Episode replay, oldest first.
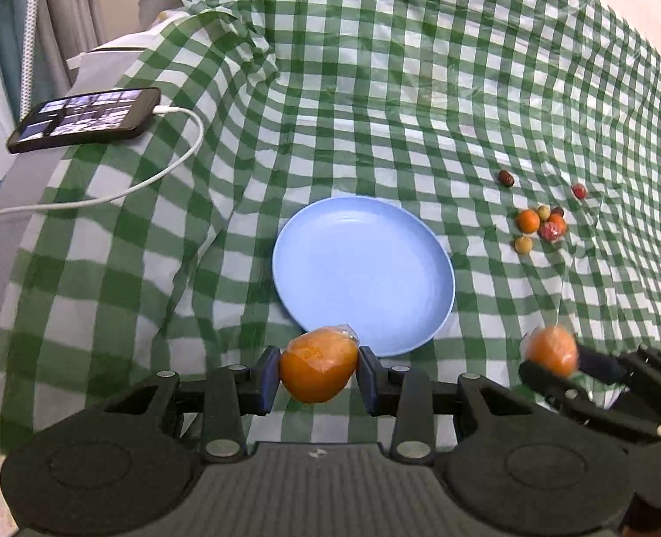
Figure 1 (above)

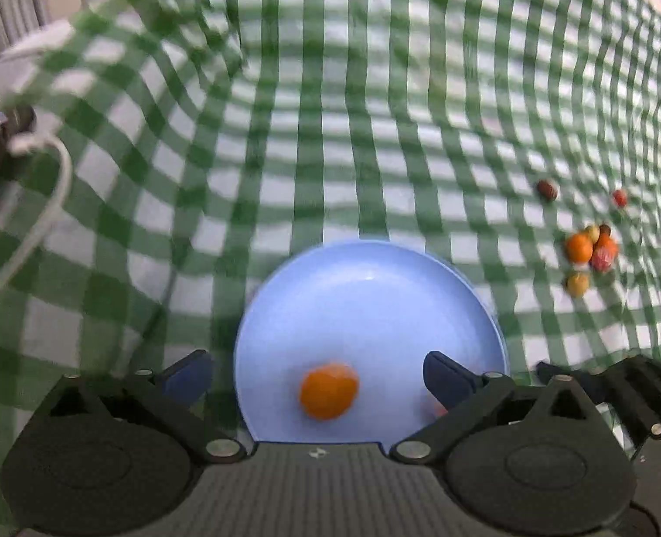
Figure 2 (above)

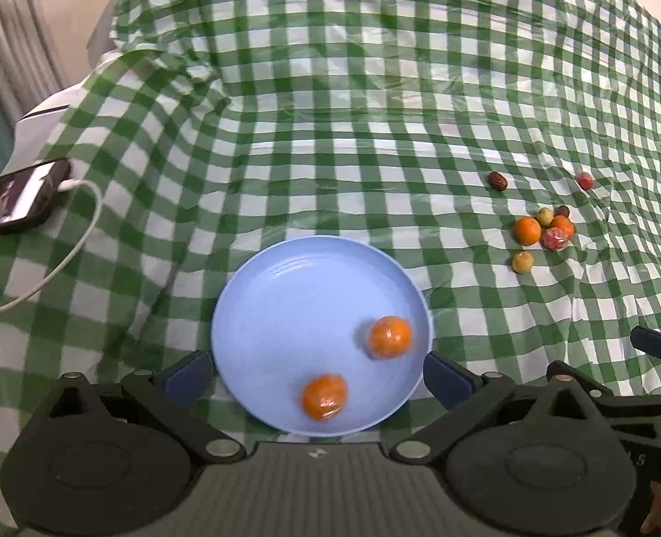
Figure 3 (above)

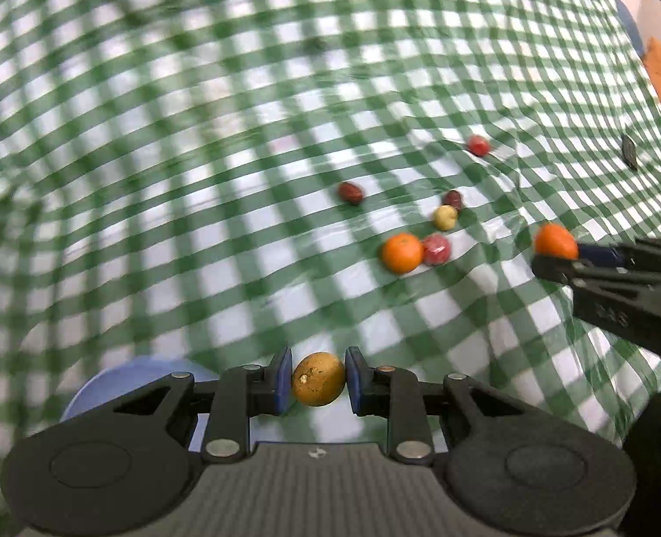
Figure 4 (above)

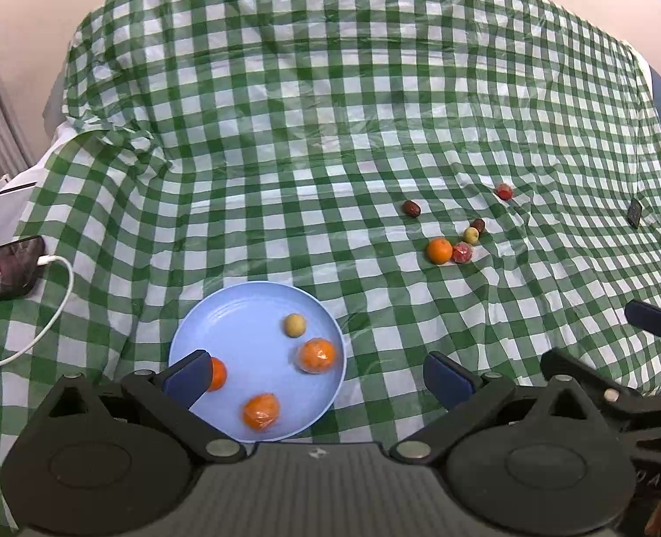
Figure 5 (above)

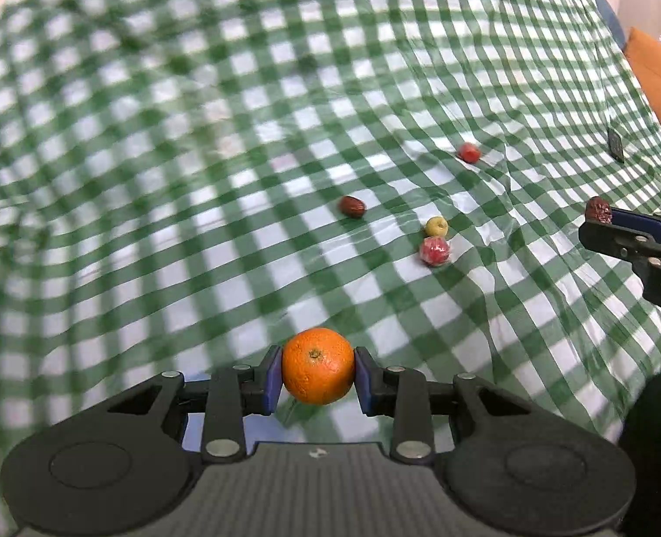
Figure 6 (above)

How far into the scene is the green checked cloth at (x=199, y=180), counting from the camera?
16.8 in.

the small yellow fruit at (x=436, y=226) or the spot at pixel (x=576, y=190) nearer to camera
The small yellow fruit at (x=436, y=226).

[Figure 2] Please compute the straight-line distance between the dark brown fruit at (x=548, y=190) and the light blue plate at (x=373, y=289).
12.0 in.

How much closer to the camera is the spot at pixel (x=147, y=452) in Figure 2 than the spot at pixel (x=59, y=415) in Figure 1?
2.7 in.

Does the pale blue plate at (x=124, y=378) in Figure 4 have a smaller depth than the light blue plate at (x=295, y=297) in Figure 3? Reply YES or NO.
YES.

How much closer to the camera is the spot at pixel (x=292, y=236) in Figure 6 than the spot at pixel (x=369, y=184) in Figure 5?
7.8 in.

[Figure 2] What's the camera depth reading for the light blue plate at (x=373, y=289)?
10.2 in.

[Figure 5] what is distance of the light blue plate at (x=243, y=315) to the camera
15.4 in.

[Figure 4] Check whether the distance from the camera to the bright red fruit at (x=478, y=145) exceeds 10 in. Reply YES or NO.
YES.

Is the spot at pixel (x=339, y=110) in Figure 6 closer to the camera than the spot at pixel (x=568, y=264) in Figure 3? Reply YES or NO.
NO.

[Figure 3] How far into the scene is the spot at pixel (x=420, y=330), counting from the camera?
11.6 in.

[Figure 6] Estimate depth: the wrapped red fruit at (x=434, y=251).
13.1 in.

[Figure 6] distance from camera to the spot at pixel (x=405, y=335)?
11.6 in.

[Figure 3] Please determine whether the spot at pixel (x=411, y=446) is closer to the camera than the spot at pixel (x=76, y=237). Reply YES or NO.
YES.

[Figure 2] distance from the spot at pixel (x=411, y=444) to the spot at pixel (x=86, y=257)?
7.5 in.

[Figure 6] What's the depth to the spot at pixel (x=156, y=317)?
12.3 in.

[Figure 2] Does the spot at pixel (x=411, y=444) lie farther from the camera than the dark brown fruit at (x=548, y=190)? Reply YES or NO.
NO.

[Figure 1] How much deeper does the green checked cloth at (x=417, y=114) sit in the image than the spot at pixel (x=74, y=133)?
14.4 in.

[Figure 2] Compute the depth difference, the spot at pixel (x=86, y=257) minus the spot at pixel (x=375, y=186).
-7.1 in.

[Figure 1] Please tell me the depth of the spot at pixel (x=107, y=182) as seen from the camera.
8.1 in.

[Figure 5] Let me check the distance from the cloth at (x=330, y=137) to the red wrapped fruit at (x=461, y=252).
13.1 in.

